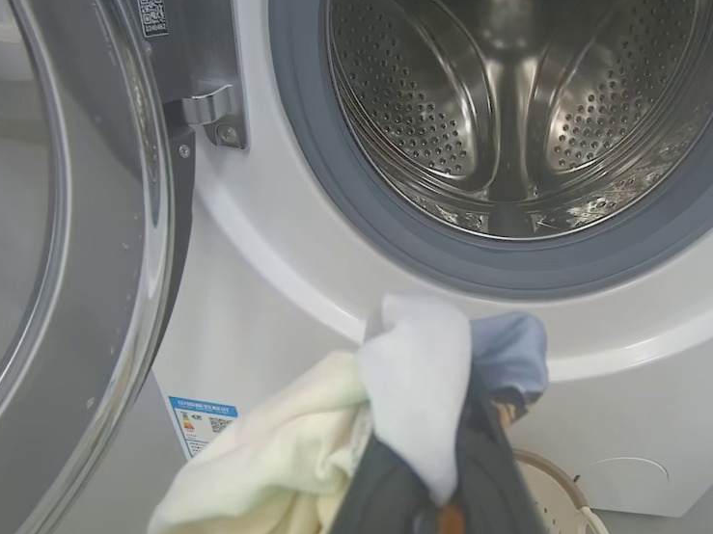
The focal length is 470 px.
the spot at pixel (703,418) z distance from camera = 0.372 m
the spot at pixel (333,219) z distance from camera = 0.344 m
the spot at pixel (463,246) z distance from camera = 0.362 m
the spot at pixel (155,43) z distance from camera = 0.255 m
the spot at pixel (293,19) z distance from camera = 0.273 m
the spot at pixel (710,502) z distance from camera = 0.494 m
